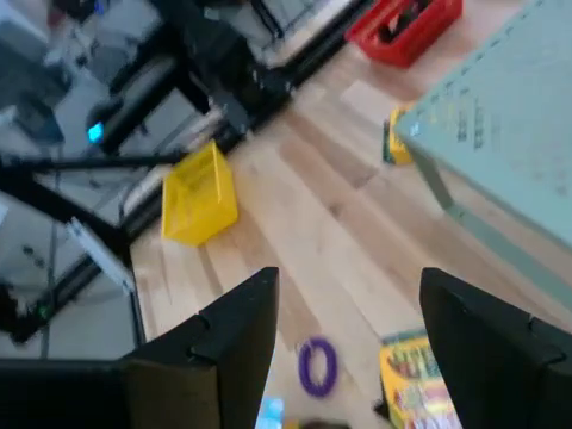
Quick one: depth of the spot at (175, 45)?
100.5 centimetres
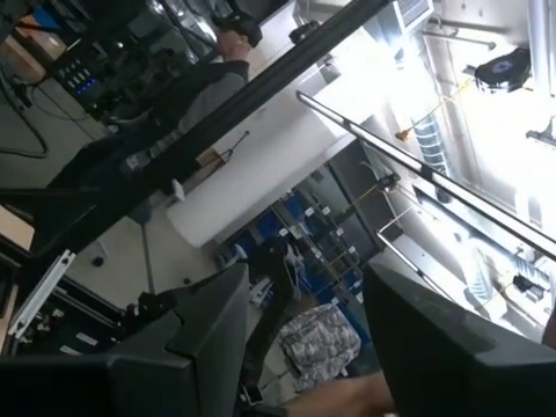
Quick one: depth of the spot at (468, 115)?
342.3 centimetres
